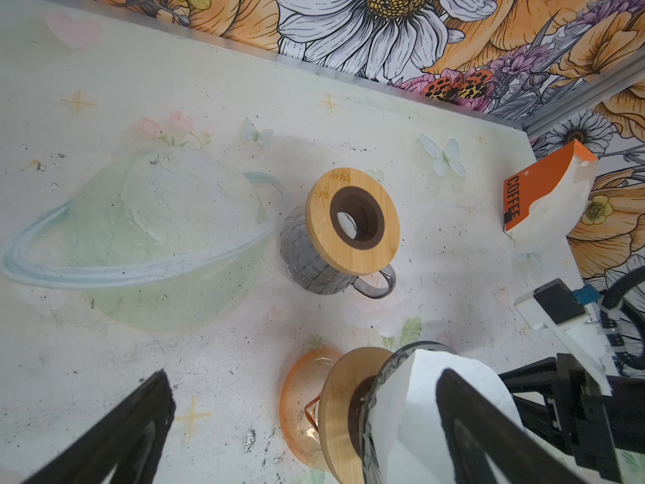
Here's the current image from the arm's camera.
- From the camera's point of view, is pixel (573, 415) or pixel (29, 462) farther away?
- It's pixel (573, 415).
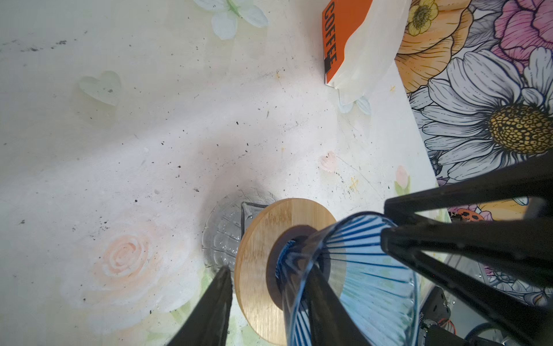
- From the camera's point of view, is pixel (496, 59) or pixel (166, 179) farther away?
- It's pixel (496, 59).
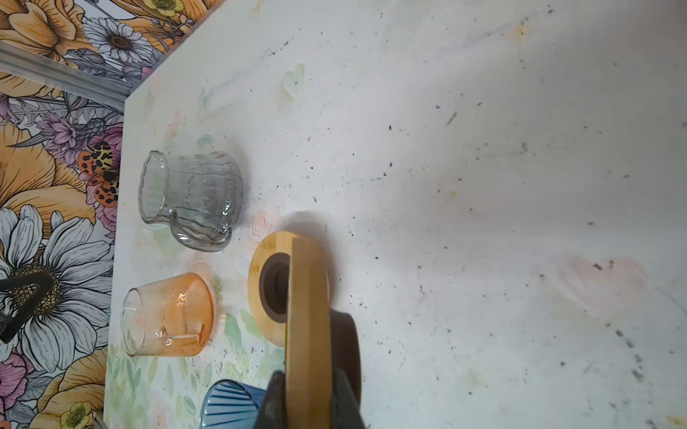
- From the camera's point of view, is pixel (368, 23) or pixel (218, 41) farther away?
- It's pixel (218, 41).
